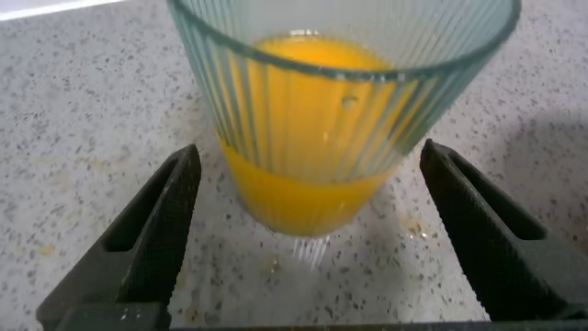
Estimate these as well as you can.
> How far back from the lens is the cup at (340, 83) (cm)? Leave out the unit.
5.1
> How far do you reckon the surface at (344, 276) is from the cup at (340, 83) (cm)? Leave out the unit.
10.8
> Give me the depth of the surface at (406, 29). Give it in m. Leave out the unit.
0.104
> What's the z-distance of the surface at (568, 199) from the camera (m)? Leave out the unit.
0.161
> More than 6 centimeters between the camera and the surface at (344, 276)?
Yes
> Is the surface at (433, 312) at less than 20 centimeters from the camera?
Yes
